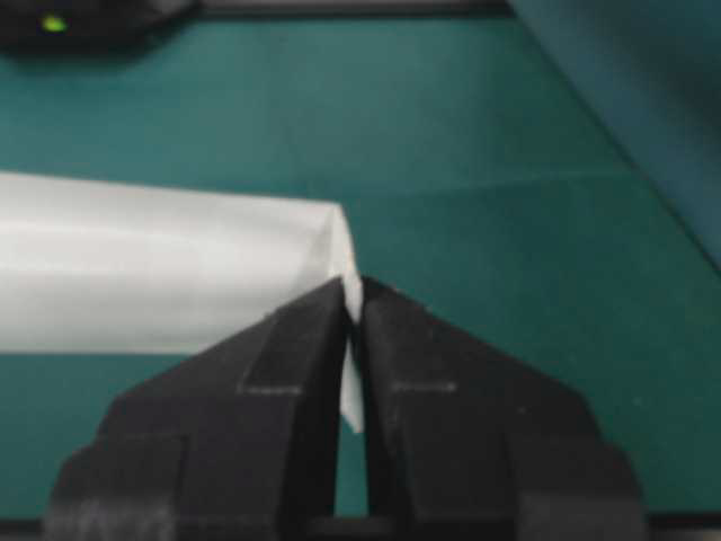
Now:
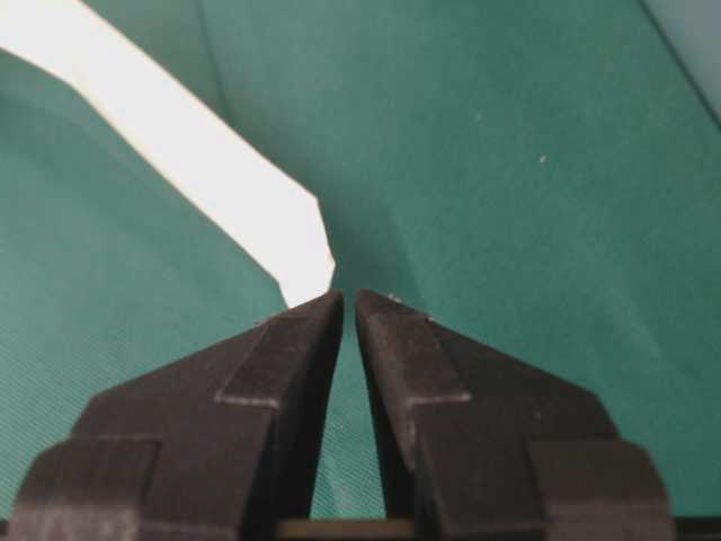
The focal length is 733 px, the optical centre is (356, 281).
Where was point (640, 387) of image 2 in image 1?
out of view
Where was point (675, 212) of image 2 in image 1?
out of view
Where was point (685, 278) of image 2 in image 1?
out of view
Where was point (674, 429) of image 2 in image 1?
out of view
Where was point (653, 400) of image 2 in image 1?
out of view
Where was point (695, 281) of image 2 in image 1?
out of view
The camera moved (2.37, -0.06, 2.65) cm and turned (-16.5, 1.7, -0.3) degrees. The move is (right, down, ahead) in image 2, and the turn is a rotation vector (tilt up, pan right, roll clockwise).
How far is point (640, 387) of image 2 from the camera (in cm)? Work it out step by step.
In image 1: out of view, so can't triangulate
Depth by eye ~ 25.5 cm
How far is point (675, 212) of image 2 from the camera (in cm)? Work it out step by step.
In image 1: out of view, so can't triangulate
Depth by eye ~ 29.8 cm
